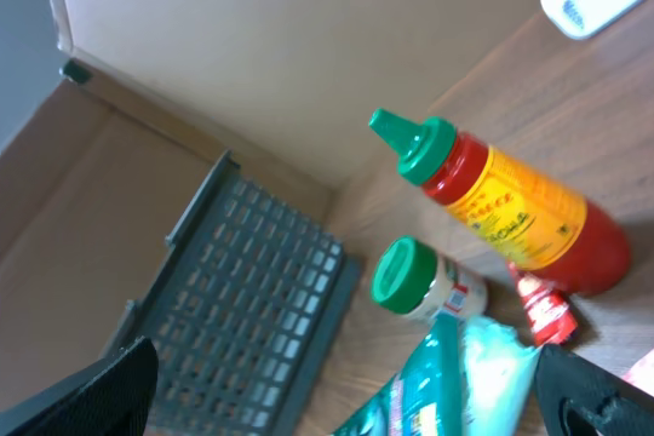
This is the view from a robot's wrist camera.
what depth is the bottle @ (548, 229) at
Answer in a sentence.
The camera's distance to the bottle @ (548, 229) comes out to 9 inches.

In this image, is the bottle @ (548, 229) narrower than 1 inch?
No

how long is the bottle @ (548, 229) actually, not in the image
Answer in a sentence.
Taking its longest dimension, the bottle @ (548, 229) measures about 7 inches.

